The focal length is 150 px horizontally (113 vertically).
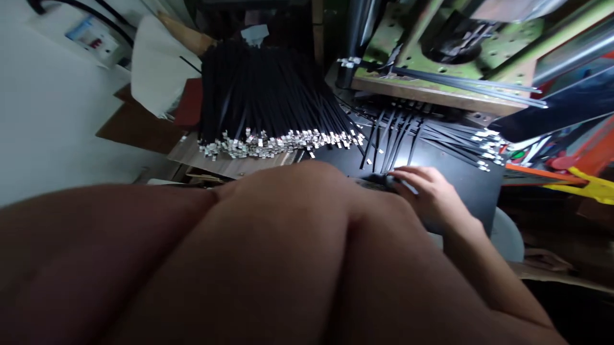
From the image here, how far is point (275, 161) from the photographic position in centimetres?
33.9

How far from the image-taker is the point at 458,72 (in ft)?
0.770

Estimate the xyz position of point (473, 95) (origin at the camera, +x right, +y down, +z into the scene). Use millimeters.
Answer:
(240, -149, 223)

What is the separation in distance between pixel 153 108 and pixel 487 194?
105.3cm

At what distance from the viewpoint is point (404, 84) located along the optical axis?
23.5cm

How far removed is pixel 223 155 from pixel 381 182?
14.40 inches

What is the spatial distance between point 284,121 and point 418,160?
309 mm

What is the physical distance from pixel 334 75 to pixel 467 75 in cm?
28.3

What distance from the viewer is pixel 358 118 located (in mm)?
363

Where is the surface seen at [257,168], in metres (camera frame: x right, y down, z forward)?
(-0.125, -0.007, 0.337)

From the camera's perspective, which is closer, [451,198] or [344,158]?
[451,198]

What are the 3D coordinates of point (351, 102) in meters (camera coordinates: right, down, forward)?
(0.094, -0.226, 0.372)

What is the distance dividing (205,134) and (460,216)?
471mm

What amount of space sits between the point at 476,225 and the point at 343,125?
1.033 ft

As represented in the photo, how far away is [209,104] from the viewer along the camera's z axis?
30.6 cm

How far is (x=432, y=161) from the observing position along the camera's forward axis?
1.090 feet

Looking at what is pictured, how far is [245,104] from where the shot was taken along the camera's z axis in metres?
0.274

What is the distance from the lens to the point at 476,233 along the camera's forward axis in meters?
0.211

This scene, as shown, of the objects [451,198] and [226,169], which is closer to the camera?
[451,198]

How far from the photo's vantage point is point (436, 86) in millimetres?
231
